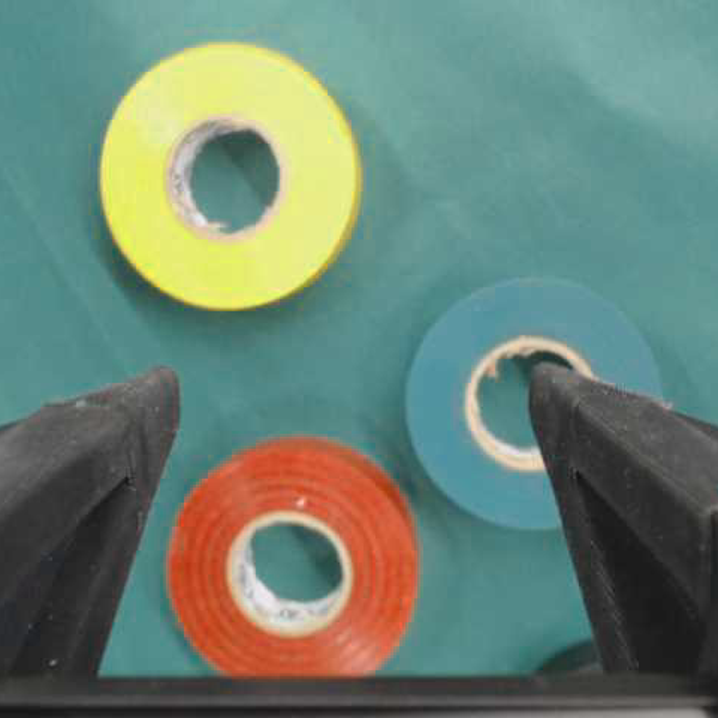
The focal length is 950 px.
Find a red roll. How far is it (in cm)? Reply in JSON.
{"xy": [313, 482], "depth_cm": 27.7}
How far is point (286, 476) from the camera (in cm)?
27.8
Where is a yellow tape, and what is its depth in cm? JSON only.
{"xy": [210, 90], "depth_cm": 27.4}
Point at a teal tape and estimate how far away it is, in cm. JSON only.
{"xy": [555, 310], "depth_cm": 26.5}
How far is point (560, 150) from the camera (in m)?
0.28
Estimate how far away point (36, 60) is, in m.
0.30
